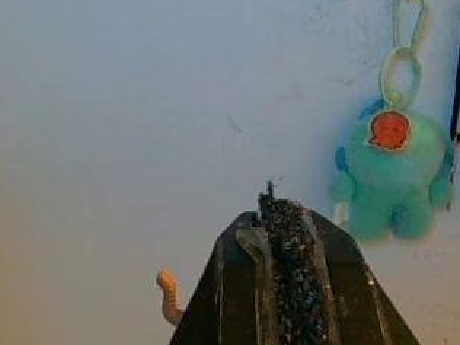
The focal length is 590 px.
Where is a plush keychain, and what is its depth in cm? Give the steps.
Location: (395, 160)
Edges: (393, 0), (393, 233)
Apparent span = 233 - 0 = 233 px
Real span ≈ 13.8 cm
Distance = focal length × real span / apparent span = 590 × 13.8 / 233 = 34.9 cm
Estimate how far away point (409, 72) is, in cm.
34.6
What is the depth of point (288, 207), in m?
0.100
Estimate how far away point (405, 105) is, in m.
0.351
